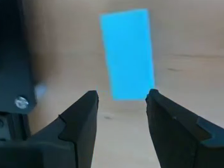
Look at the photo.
Not the length, the width: how wide is the blue block at (129,53)? Give it in centimetres. About 3.0 centimetres
How much does the blue block at (129,53) measure along its longest side? Give it in centimetres. About 6.1 centimetres
